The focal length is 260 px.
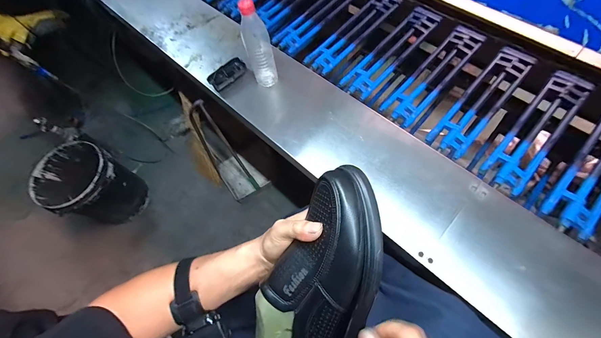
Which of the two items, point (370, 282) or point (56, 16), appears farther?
point (56, 16)

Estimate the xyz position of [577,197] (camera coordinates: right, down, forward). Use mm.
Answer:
(625, 64, 592)

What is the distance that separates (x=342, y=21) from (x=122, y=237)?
1639 millimetres

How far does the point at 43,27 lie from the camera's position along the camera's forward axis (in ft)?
4.26

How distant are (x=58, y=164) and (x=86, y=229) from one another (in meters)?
0.48

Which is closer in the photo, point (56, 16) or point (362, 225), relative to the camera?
point (362, 225)

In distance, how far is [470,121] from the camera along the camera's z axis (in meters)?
0.68

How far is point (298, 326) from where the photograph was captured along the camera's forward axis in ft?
0.96

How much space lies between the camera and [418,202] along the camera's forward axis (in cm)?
56.9

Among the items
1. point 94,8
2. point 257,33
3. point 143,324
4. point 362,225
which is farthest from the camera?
point 94,8

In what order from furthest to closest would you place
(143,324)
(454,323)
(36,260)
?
(36,260) → (454,323) → (143,324)

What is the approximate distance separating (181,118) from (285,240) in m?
1.58

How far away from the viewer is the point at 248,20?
558 mm

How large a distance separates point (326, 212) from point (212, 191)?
53.08 inches

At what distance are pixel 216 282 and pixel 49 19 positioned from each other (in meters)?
1.69

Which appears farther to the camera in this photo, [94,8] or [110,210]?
[110,210]

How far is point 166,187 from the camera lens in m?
1.57

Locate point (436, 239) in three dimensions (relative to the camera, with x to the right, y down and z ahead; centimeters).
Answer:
(28.0, 14.6, 54.0)

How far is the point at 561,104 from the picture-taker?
674mm

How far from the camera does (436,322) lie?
449 millimetres

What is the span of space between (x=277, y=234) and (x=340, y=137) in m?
0.39

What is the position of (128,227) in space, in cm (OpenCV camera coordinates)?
(-102.3, 35.0, 156.2)

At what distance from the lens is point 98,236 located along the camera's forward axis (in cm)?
151.0
